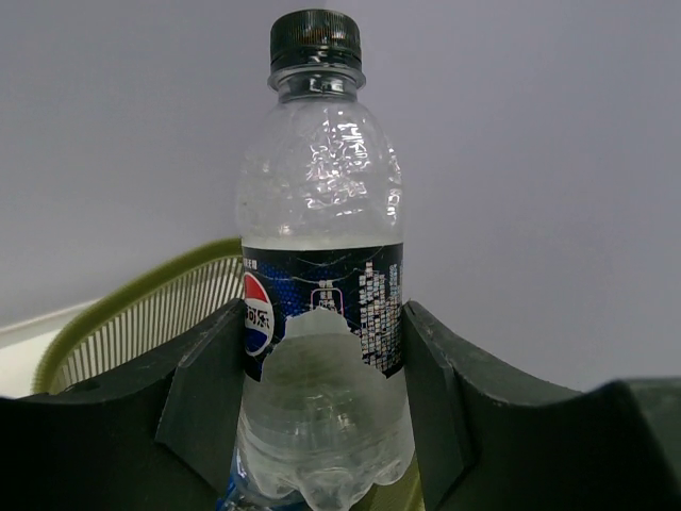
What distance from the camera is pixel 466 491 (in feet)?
0.244

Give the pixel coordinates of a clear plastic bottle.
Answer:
(322, 287)

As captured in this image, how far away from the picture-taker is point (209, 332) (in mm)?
108

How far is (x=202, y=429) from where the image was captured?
95 mm

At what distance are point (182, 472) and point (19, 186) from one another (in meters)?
0.520

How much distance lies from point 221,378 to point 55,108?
46.7cm

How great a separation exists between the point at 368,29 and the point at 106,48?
305 millimetres

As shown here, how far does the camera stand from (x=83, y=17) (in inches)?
15.70

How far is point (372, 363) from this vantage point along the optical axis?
12.5 cm

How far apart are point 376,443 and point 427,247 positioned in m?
0.443

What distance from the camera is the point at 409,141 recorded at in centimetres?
53.4

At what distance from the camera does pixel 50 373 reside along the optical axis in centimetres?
23.5

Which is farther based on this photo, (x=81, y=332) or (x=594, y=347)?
(x=594, y=347)

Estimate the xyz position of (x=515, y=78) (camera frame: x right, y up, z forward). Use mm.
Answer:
(179, 191, 430)

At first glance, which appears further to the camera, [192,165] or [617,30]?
[192,165]

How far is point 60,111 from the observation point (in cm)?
44.0

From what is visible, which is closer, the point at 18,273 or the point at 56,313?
the point at 18,273

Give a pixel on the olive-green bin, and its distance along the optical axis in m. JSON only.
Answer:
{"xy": [138, 309], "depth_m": 0.317}

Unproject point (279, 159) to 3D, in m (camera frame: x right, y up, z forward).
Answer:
(-0.019, 0.030, 0.121)
